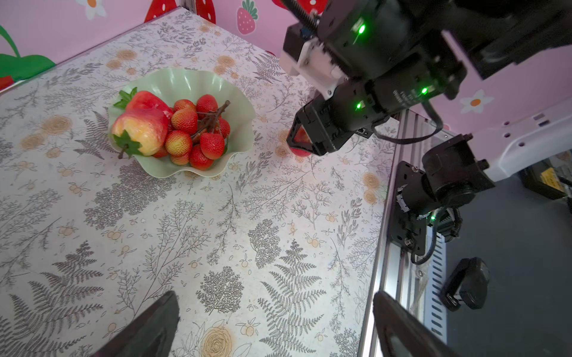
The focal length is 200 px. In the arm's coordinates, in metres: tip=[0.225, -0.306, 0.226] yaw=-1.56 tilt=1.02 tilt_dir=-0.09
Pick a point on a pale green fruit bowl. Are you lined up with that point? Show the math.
Pale green fruit bowl: pixel (185, 83)
Spot straight below the gripper: (251, 310)
Gap right in the picture ≈ -0.147 m
Gap up in the picture ≈ 0.350 m
Picture right, in the arm's axes = (cos(yaw), sin(yaw)) = (cos(-1.56), sin(-1.56)) = (0.011, -1.000)
Picture up, in the arm's axes = (-sin(yaw), cos(yaw)) = (1.000, 0.011)
Move = gap right × picture right + gap up × picture up = -0.147 × (0.011, -1.000) + 0.350 × (1.000, 0.011) = (0.348, 0.151) m
Target = tip + move = (0.225, -0.306) + (0.348, 0.151) = (0.573, -0.155) m
Distance to move = √(0.348² + 0.151²) = 0.379 m
Lined up (within 0.02 m)? 0.379 ≥ 0.02, so no
